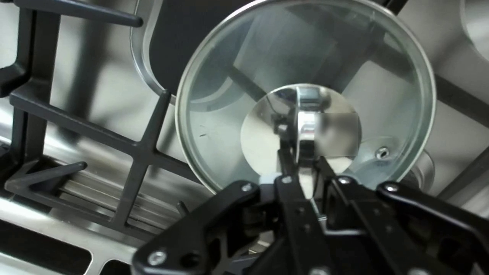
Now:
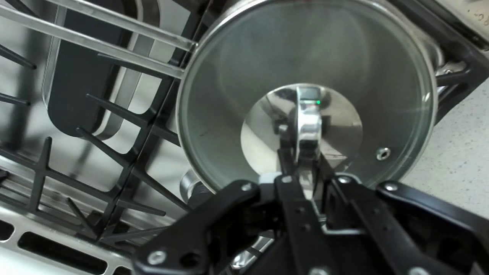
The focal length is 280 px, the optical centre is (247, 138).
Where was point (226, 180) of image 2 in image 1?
moved
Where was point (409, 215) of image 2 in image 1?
on the gripper
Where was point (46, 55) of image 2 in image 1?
out of view
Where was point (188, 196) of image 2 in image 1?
hidden
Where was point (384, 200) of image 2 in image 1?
on the gripper
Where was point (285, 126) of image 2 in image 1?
moved
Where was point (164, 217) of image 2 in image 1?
hidden
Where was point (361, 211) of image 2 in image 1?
on the gripper
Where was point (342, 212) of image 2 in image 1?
on the gripper
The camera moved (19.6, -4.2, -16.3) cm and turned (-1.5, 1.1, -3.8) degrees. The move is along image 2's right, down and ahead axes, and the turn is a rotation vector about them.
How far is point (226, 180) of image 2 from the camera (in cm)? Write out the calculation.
Match in image 1: it moved, so can't triangulate
Estimated depth ~ 19.8 cm
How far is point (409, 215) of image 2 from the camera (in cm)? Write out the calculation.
Match in image 1: it moves with the camera, so can't triangulate
Estimated depth ~ 11.1 cm
